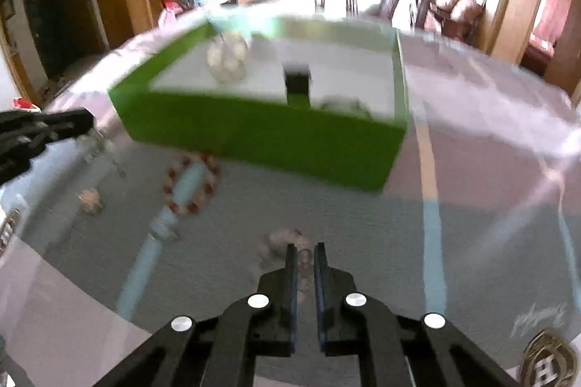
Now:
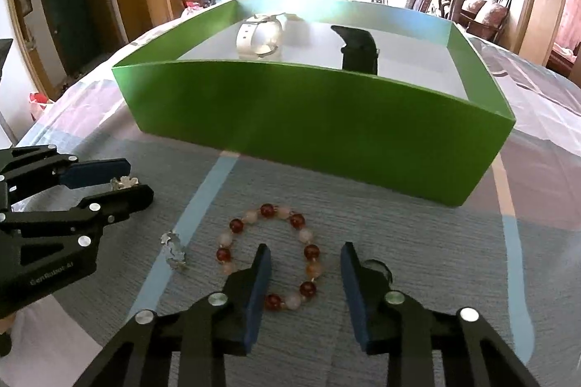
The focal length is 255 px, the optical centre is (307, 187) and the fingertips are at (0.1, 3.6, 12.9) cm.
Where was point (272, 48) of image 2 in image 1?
[239, 63]
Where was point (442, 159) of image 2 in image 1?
[356, 159]
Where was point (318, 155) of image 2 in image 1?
[268, 158]
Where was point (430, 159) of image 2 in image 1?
[347, 159]
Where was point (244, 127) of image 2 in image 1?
[212, 138]
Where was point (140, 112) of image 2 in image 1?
[131, 126]
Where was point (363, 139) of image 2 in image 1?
[298, 148]
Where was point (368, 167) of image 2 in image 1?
[305, 166]
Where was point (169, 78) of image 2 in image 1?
[152, 104]
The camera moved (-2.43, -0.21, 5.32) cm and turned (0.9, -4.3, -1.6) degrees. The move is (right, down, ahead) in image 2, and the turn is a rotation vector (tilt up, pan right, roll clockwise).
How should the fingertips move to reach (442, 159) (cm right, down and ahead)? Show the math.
Match in image 1: (356, 159)
Lens distortion: too large to triangulate
Depth ≈ 12.2 cm
Right of the camera ≈ 7.2 cm
Down from the camera ≈ -1.5 cm
From the fingertips = (right, down, depth) − fingertips = (7.2, -1.5, 12.2) − (0.1, 3.6, 12.9) = (7.1, -5.1, -0.7) cm
Between the fingers? no
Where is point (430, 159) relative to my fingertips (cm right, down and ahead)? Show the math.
Match in image 1: (347, 159)
Lens distortion: too large to triangulate
Depth ≈ 12.6 cm
Right of the camera ≈ 6.6 cm
Down from the camera ≈ -1.5 cm
From the fingertips = (right, down, depth) − fingertips = (6.6, -1.5, 12.6) − (0.1, 3.6, 12.9) = (6.5, -5.1, -0.3) cm
Between the fingers? no
